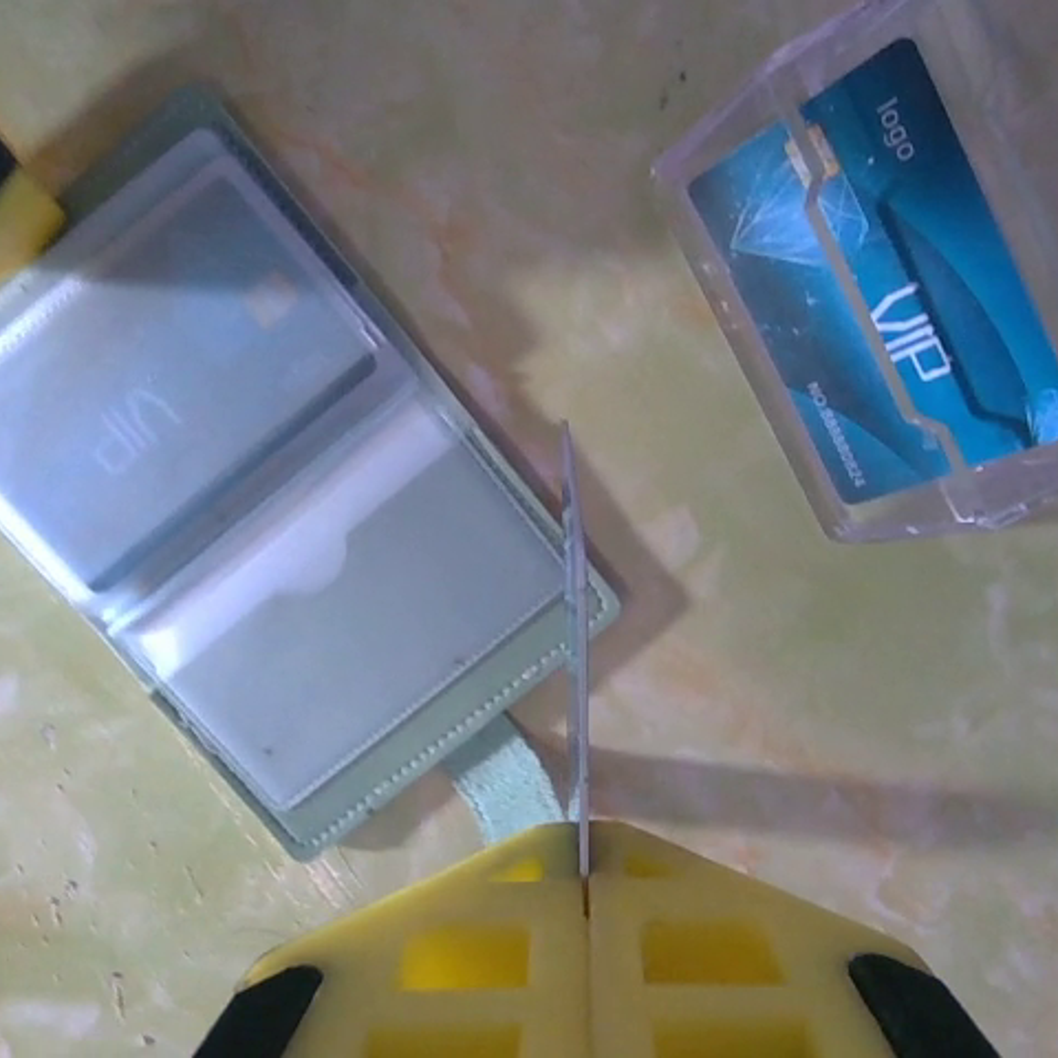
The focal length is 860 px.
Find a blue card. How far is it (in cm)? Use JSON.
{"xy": [915, 265], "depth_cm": 17.8}
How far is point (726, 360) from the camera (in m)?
0.213
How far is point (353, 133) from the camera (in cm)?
20.1
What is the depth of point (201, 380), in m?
0.193
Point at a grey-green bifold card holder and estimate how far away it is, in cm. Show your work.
Position in the image: (254, 472)
Edge pixels: (49, 251), (464, 743)
Apparent size = √((464 − 49)² + (743 − 251)²) = 644 px
Real size ≈ 15.1 cm
Depth = focal length × real size ÷ apparent size = 860 × 15.1 ÷ 644 = 20.2 cm
